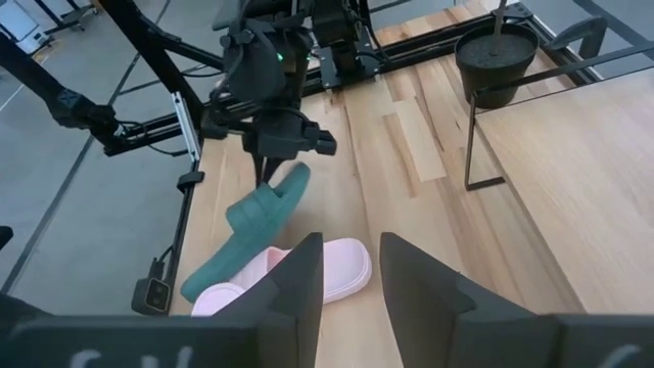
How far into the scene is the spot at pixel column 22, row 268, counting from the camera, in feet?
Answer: about 6.6 feet
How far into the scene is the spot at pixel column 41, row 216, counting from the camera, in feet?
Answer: about 7.6 feet
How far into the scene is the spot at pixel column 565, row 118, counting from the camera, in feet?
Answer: about 1.1 feet
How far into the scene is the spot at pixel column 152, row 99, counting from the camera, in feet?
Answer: about 9.4 feet
